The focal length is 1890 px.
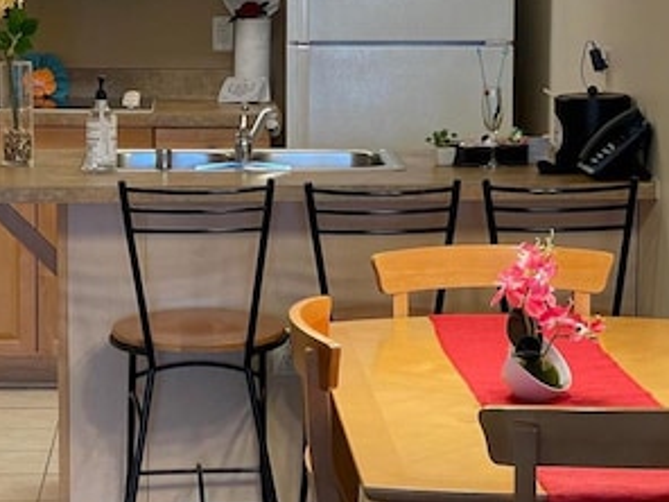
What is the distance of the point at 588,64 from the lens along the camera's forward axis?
5.26 metres

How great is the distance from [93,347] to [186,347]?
1.27 feet

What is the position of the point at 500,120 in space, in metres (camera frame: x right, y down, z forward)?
(0.48, -0.38, 5.47)

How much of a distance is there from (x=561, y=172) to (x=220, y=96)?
5.60 ft

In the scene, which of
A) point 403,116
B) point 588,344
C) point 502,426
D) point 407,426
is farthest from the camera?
point 403,116

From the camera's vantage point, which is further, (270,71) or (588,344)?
(270,71)

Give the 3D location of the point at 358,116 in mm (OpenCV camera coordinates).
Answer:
(75, -424, 5957)

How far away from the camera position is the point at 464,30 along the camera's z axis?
5940mm

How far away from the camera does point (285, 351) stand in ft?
14.9

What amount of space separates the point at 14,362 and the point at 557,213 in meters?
2.23

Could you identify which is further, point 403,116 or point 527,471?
point 403,116

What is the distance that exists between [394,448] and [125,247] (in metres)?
1.85

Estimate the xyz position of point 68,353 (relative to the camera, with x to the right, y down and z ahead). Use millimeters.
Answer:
(-629, 244, 4472)

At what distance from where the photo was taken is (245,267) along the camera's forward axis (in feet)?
14.7

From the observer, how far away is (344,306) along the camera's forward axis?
14.8 feet

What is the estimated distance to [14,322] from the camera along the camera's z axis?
5.97 m

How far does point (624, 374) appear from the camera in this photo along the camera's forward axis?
10.5 feet

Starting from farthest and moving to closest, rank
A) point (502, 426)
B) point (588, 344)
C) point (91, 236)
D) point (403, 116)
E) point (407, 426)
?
1. point (403, 116)
2. point (91, 236)
3. point (588, 344)
4. point (407, 426)
5. point (502, 426)

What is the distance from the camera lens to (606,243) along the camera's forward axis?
14.9 feet

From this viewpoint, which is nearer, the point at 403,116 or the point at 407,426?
the point at 407,426

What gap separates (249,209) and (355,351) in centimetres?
97

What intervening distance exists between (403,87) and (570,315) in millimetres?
3045

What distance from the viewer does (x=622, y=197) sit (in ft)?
14.6
